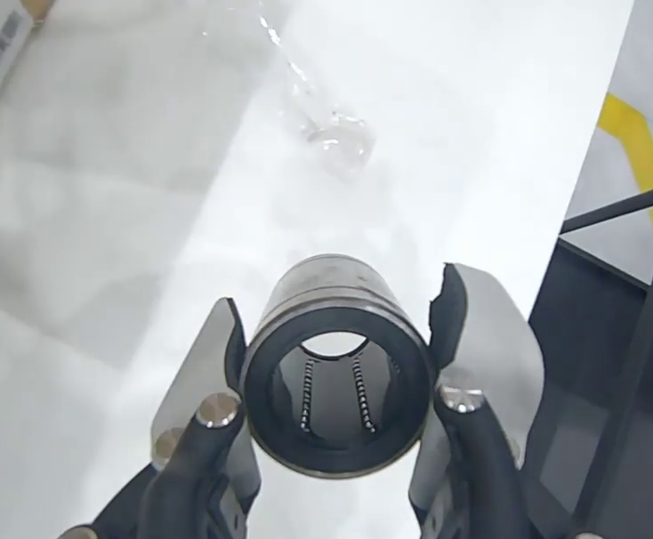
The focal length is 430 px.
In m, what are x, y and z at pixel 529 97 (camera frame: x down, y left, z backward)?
(-0.114, -0.134, -0.280)

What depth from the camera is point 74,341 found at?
0.774 ft

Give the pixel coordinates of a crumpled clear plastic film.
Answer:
[327, 136]

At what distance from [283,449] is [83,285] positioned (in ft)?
0.615

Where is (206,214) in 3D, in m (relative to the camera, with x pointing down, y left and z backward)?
(-0.031, 0.070, -0.249)

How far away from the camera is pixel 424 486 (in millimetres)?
86

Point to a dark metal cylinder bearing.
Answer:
[334, 374]

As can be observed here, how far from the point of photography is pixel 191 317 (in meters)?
0.244

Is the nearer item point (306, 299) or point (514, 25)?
point (306, 299)

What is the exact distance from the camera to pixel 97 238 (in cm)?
24.1

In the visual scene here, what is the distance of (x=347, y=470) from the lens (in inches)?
4.05

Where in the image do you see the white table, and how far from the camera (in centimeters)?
[416,28], 27.3 centimeters

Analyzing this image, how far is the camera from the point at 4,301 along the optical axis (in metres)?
0.233

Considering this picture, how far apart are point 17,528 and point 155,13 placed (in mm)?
301

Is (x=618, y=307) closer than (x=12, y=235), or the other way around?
(x=12, y=235)

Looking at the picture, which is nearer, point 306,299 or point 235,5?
point 306,299

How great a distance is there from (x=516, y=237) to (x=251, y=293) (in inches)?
6.78

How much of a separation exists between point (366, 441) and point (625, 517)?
586mm

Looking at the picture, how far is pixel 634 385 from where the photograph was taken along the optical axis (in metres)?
0.484

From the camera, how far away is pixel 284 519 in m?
0.242
